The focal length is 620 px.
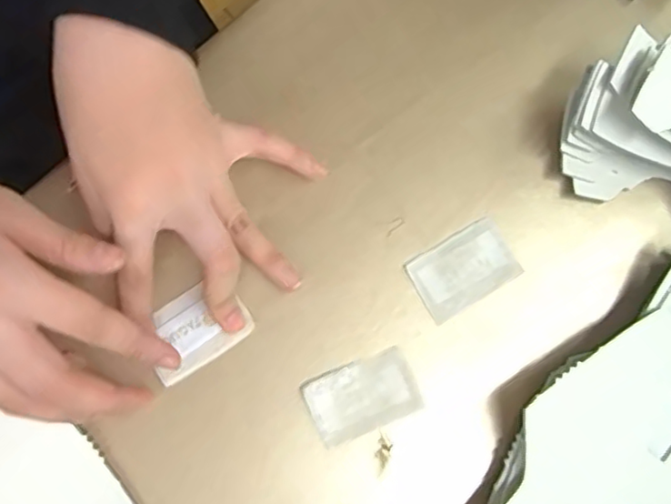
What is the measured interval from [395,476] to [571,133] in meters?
0.196

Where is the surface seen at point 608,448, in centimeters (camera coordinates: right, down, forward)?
(13.0, 9.4, 29.5)

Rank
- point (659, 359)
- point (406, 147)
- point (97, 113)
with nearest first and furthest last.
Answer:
1. point (97, 113)
2. point (659, 359)
3. point (406, 147)

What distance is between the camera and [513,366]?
1.050ft

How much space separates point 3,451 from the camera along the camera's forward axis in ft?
0.989

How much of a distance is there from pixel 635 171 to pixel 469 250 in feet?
0.325

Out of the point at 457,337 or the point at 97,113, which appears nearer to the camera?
the point at 97,113

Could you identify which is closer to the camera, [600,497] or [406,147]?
[600,497]

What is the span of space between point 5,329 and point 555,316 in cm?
26.0

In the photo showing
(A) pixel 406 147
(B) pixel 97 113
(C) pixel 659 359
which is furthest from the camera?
(A) pixel 406 147

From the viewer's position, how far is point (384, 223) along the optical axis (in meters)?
0.331

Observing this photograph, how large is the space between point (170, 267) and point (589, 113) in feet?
0.750

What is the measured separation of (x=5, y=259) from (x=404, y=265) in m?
0.186

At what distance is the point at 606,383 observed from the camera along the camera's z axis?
11.73 inches

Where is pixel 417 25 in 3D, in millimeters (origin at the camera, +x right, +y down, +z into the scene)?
(47, -128, 352)

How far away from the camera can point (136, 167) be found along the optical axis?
0.917 feet

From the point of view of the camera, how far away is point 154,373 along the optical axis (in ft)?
1.023

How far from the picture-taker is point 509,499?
29.4 cm

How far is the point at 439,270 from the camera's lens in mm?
326

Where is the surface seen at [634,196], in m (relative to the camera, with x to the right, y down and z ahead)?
(0.162, -0.030, 0.338)

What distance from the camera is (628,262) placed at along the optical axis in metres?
0.333

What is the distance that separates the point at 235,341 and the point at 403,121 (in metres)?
0.150

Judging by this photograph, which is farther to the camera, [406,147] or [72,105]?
[406,147]
